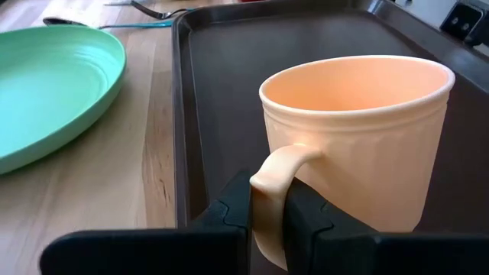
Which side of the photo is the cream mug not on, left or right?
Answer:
left
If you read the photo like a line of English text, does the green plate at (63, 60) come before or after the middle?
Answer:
before
